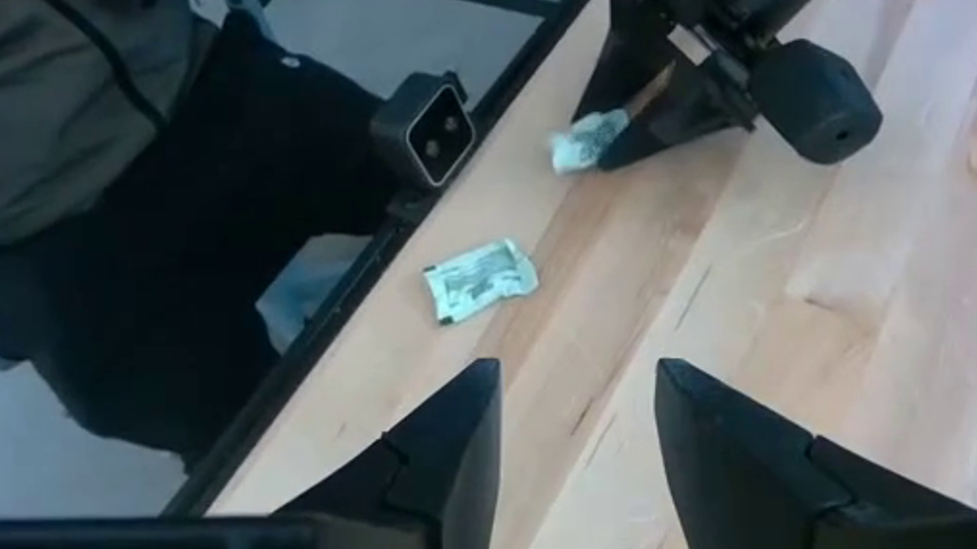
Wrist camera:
The distance between the lens and the pale green packet at [486, 276] is 316 mm.
To be in line with the pale green packet at [486, 276], the fingertips should slide 34 mm to the left.
